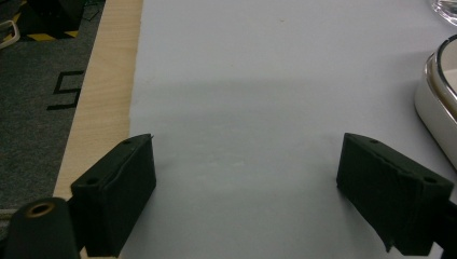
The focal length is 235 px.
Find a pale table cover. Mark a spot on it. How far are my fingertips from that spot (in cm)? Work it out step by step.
Where the fingertips would meet: pixel (248, 145), depth ≈ 11.4 cm
Pale table cover: pixel (242, 65), depth ≈ 13.7 cm
Forward = object depth - fingertip depth = 13.7 - 11.4 = 2.3 cm
Right of the fingertips ≈ -0.1 cm
Down from the fingertips ≈ -4.5 cm
Straight-line distance = √(forward² + right² + down²) = √(2.3² + (-0.1)² + (-4.5)²) = 5.1 cm
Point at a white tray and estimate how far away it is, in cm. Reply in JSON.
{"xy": [437, 102], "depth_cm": 10.0}
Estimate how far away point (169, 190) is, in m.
0.10
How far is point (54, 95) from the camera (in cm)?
94.0
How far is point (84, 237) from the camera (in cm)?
6.2
